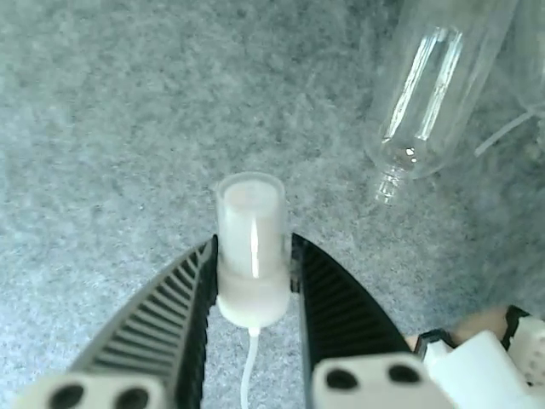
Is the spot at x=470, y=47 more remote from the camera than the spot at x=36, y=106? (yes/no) no
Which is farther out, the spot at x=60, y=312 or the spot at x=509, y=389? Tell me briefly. The spot at x=60, y=312 is further away.
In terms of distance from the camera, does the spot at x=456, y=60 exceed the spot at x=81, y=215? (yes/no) no
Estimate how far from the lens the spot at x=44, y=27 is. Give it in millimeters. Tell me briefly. Somewhere near 207 millimeters.
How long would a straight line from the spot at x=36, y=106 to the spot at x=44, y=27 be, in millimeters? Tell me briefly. approx 43 millimeters
